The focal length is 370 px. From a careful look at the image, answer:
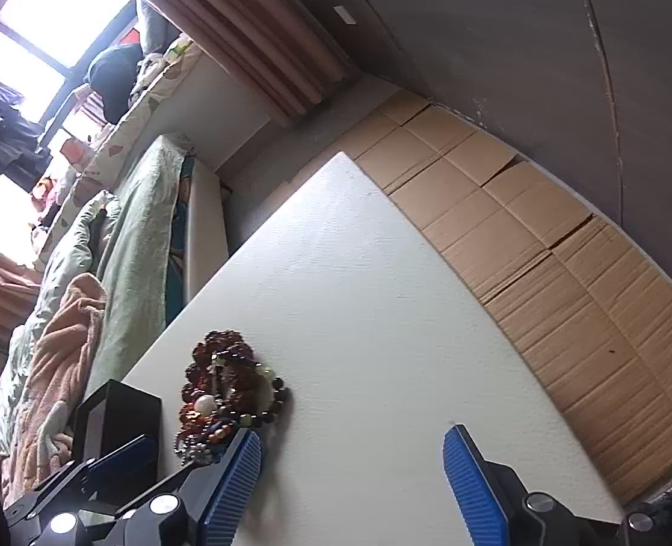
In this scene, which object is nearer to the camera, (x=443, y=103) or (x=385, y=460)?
(x=385, y=460)

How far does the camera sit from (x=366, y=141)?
4.042 feet

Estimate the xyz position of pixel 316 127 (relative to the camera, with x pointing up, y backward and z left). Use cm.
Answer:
(64.7, -155.2, 9.0)

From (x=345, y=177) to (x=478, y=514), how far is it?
0.273 meters

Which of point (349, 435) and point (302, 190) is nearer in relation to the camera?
point (349, 435)

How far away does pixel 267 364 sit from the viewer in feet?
0.820

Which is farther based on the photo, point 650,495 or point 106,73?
point 106,73

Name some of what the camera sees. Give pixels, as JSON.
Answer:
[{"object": "bright window", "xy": [21, 27]}]

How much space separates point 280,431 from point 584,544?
0.189 metres

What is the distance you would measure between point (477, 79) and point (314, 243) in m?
0.696

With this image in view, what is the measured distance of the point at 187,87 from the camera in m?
1.468

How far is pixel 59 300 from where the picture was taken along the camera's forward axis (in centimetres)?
79.5

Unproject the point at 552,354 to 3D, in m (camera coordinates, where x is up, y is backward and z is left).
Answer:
(-0.123, -0.526, -0.358)

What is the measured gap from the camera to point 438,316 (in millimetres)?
183

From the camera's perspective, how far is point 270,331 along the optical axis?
26.7 centimetres

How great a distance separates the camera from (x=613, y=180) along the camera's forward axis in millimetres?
492

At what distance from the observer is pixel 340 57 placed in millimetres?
1529

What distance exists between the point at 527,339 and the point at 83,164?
6.856 ft
